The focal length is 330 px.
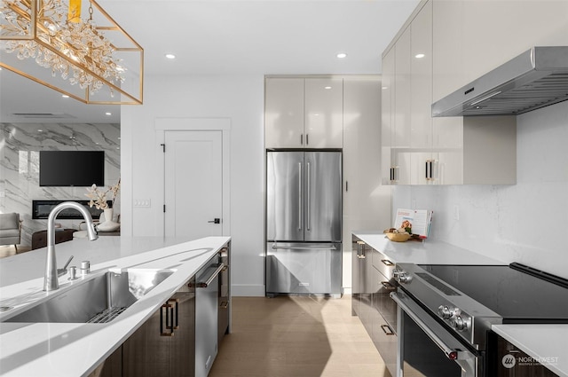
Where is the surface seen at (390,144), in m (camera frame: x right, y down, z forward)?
(1.05, -0.44, 3.28)

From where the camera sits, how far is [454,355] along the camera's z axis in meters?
1.25

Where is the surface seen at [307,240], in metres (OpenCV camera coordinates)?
(0.29, 0.65, 4.10)

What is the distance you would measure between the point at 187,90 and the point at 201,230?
5.92ft

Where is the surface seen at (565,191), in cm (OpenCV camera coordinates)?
(133, 1, 157)

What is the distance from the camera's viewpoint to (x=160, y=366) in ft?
4.56

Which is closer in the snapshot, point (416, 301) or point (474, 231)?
point (416, 301)

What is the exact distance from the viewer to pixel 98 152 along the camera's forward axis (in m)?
7.49

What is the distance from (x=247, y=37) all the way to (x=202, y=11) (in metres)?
0.57

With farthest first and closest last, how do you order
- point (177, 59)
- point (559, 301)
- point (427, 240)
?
point (177, 59) → point (427, 240) → point (559, 301)

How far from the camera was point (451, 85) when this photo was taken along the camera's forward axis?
6.70 feet

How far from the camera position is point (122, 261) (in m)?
2.01

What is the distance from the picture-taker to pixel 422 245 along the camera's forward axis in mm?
2656

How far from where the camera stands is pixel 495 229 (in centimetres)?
210

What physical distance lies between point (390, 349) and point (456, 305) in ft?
3.70

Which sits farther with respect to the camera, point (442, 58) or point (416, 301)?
point (442, 58)

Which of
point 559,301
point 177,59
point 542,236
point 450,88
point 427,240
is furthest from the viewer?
point 177,59

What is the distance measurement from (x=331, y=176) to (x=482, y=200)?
2.01 m

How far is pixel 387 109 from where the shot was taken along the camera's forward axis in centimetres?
336

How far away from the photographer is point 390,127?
325 centimetres

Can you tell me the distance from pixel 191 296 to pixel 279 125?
2764 millimetres

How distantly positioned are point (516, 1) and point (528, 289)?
1.29 metres

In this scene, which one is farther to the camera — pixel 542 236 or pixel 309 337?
pixel 309 337
